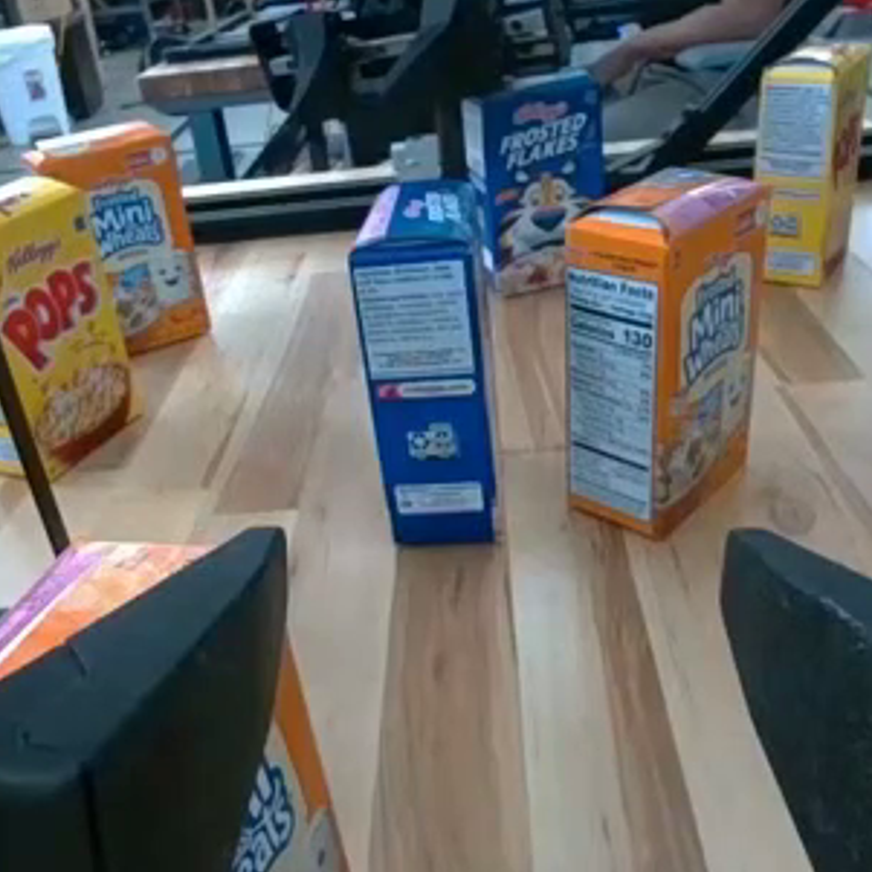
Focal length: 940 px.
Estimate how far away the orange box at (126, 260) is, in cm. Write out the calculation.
Actual size ≈ 12.8 cm
Endpoints: (94, 131), (148, 348)
Size in pixels = sqrt((148 - 94)^2 + (348 - 131)^2) = 224 px
Distance = focal length * actual size / size in pixels = 940 * 12.8 / 224 = 53.7 cm
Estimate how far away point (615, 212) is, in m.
0.313
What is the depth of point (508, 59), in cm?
51.4
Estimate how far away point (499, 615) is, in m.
0.333
